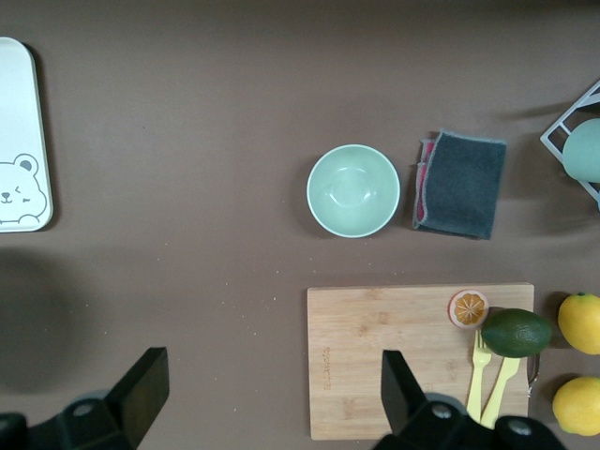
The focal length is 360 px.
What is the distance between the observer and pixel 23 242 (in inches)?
21.17

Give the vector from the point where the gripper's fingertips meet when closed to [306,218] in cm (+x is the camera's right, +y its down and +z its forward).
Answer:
(1.6, -7.1, 36.3)

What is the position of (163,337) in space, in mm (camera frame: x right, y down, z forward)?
(-212, 169, 551)

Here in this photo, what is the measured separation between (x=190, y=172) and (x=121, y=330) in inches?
10.47

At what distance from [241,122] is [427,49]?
0.908 ft

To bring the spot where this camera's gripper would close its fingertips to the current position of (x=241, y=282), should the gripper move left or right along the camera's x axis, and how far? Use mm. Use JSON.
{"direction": "left", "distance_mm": 80}

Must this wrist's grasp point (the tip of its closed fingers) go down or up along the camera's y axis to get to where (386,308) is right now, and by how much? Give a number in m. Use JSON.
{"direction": "down", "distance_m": 0.060}

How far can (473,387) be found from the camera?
1.757 ft

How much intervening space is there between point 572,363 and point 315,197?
465mm

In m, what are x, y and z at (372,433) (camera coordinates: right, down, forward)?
(0.107, 0.316, 0.550)

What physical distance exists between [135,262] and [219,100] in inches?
10.57

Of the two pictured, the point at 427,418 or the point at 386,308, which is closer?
the point at 427,418

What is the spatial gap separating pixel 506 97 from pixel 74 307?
704 millimetres

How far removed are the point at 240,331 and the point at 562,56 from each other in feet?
1.973

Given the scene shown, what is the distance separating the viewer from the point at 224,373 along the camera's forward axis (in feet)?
1.823

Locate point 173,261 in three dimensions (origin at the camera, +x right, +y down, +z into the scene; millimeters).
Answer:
(-190, 51, 537)

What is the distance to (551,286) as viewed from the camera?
0.531 m

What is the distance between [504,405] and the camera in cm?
54.0

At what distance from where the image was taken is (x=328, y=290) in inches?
20.71

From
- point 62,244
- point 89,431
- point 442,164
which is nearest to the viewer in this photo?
point 89,431

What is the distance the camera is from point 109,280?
542 mm

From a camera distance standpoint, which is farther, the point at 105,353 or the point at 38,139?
the point at 105,353

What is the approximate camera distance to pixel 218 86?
50.8 cm

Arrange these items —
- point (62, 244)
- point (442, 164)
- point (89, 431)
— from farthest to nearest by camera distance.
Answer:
1. point (62, 244)
2. point (442, 164)
3. point (89, 431)

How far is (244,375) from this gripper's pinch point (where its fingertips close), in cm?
43.4

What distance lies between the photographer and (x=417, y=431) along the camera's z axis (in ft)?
0.314
